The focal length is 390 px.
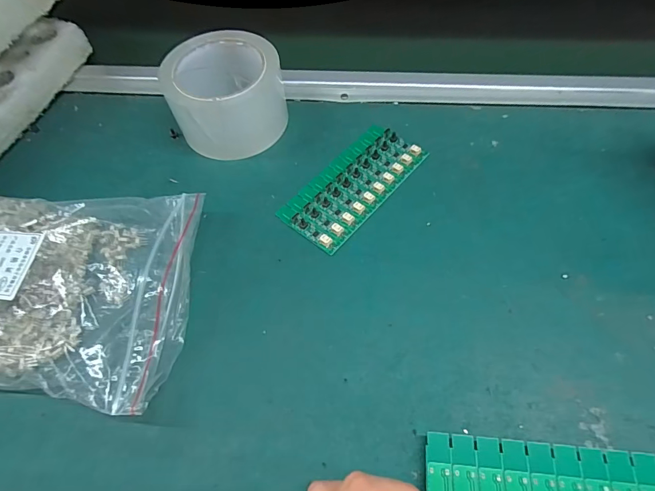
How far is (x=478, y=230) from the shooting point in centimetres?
31.5

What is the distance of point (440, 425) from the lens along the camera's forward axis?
0.24 metres

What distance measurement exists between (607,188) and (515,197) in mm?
80

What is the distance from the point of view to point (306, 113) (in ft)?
1.30

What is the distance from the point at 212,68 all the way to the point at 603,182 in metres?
0.37

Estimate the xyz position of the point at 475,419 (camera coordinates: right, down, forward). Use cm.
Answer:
(9.2, 10.8, 24.3)

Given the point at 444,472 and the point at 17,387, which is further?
the point at 17,387

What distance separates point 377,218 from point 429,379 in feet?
0.43

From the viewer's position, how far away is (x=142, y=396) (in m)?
0.24

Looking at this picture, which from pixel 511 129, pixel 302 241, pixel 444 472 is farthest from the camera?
pixel 511 129

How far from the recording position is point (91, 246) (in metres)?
0.32

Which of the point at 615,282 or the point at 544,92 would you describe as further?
the point at 544,92

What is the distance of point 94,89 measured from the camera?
1.429 feet

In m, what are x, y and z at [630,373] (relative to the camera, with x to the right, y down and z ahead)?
(0.195, 0.082, 0.252)

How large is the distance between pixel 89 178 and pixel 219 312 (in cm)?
18.9

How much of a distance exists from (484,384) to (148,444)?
0.707 feet

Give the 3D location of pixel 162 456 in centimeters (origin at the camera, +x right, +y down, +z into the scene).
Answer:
(-10.1, 13.0, 24.0)

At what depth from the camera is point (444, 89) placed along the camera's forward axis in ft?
1.32

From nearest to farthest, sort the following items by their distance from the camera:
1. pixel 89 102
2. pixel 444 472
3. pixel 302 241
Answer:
pixel 444 472, pixel 302 241, pixel 89 102

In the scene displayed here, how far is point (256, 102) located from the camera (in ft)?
1.13

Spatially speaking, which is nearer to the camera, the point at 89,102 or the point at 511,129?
the point at 511,129

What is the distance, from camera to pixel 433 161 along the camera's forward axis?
35.7 centimetres

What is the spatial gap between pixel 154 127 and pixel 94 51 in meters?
0.17
